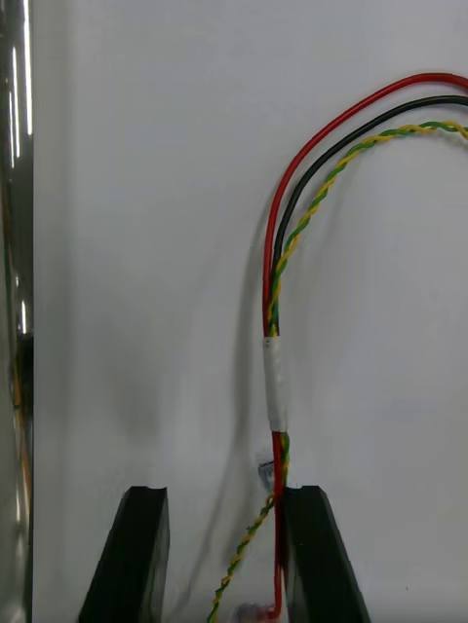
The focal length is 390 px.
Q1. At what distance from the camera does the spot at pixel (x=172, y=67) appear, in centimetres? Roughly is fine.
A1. About 9cm.

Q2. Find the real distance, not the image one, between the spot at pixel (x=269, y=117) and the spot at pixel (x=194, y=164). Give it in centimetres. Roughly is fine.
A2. My estimate is 2cm.

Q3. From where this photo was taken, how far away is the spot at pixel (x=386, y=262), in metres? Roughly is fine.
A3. It's roughly 0.11m from the lens.

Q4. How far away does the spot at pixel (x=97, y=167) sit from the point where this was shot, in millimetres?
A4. Roughly 99mm from the viewpoint.

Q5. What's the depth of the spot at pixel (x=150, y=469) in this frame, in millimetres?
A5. The spot at pixel (x=150, y=469) sits about 122mm away.

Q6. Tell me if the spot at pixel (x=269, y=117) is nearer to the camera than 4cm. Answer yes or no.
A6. no

